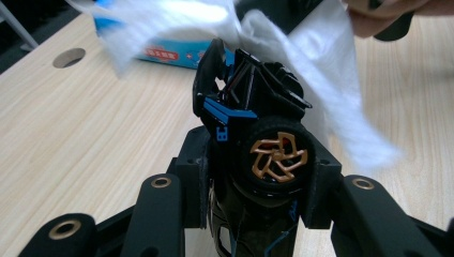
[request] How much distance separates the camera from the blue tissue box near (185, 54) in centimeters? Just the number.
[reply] 28.1
